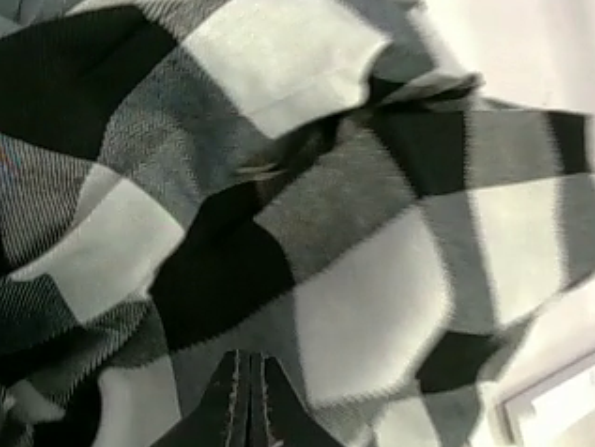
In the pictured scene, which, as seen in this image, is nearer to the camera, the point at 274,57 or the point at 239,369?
the point at 239,369

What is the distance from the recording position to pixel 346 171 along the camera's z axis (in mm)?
187

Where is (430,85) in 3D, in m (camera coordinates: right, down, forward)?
(0.035, -0.036, 0.200)

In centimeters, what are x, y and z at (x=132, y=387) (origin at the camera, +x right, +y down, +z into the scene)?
(-4.2, 4.2, 18.2)

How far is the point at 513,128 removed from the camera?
0.23 m

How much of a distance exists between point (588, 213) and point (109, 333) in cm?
16.0

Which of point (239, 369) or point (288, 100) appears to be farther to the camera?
point (288, 100)

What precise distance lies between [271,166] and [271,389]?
8.1 cm

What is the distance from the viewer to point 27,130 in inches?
6.53

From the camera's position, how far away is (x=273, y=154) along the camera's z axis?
18.4 centimetres

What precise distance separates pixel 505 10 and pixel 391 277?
453mm

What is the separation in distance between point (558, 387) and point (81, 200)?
409 mm

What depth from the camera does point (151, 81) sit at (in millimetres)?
170

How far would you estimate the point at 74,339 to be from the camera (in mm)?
181

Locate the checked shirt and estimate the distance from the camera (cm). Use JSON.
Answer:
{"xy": [280, 200], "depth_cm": 18.8}

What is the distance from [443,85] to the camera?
204mm

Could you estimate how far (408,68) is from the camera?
19.1 cm

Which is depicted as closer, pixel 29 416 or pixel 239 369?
pixel 239 369
